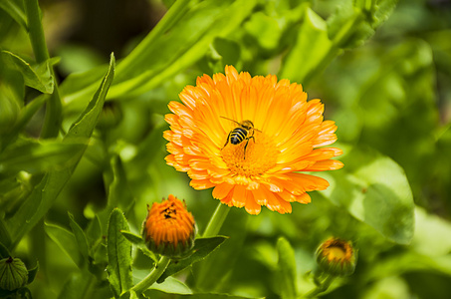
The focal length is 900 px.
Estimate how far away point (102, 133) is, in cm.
38.1
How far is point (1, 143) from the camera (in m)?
0.298
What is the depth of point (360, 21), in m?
0.354
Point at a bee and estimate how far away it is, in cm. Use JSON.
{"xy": [241, 134], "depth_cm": 32.7}
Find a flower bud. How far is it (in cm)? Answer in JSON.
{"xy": [169, 228], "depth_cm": 27.3}
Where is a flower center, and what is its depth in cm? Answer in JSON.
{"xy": [251, 154], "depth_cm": 32.9}
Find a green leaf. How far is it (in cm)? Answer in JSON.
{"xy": [63, 175], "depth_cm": 29.9}
